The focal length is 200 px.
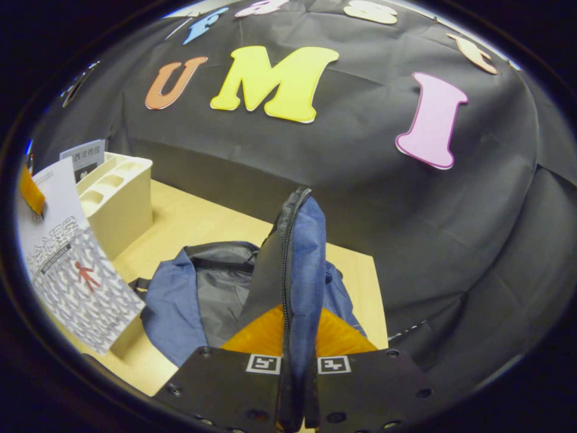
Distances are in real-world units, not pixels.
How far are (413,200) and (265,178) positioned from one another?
400 millimetres

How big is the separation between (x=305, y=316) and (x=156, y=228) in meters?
0.52

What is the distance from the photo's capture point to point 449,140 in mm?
312

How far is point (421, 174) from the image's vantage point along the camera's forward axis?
391mm

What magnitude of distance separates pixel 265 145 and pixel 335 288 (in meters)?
0.44

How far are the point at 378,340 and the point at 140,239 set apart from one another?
0.64 meters

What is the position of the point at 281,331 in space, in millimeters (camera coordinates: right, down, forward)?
(-5, 74, 95)

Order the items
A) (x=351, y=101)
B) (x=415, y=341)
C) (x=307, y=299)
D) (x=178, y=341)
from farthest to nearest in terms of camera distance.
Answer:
1. (x=415, y=341)
2. (x=351, y=101)
3. (x=178, y=341)
4. (x=307, y=299)

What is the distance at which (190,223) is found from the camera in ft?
1.73

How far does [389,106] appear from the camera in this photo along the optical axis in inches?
13.98

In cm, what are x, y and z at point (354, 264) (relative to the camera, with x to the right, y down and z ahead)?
(19.1, 15.6, 53.3)

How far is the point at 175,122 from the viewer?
22.38 inches

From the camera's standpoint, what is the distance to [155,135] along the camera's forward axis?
609 mm

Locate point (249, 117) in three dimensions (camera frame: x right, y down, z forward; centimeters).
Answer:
(-11.2, -32.2, 49.3)

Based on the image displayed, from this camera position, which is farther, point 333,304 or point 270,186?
point 270,186

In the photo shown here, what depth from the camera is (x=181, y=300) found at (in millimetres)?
294

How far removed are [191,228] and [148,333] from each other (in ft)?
1.16

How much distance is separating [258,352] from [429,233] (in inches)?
21.66

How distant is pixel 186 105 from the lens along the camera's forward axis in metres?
0.53

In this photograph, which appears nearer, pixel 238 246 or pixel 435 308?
pixel 238 246

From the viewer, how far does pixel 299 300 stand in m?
0.12

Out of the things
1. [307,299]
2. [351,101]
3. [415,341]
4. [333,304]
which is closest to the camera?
[307,299]

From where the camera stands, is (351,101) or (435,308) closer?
(351,101)
